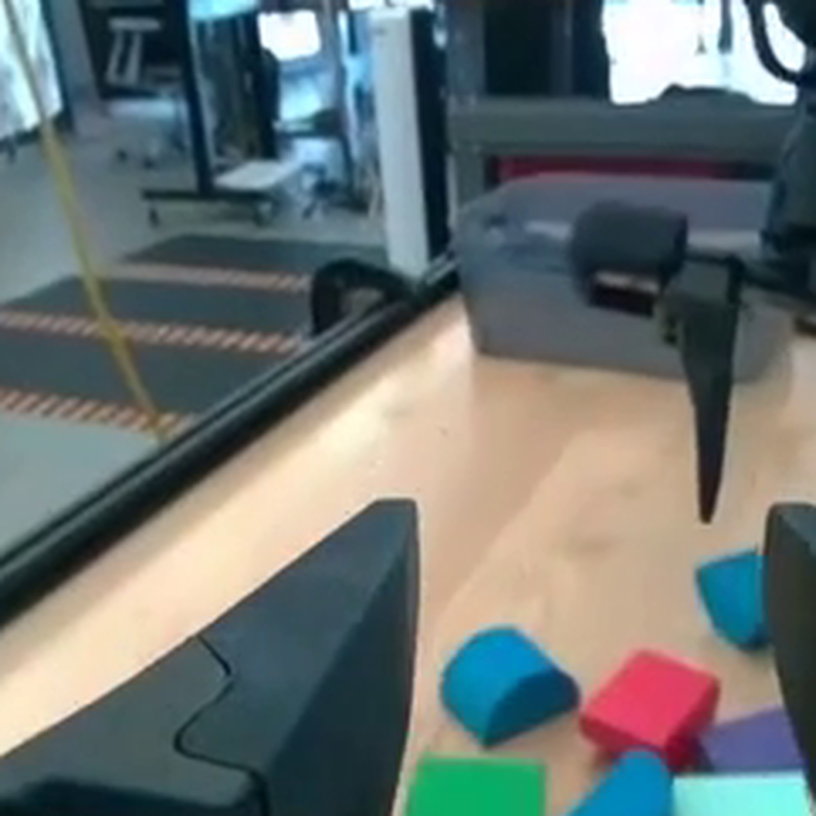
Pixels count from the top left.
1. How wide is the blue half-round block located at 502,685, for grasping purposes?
~3.5 cm
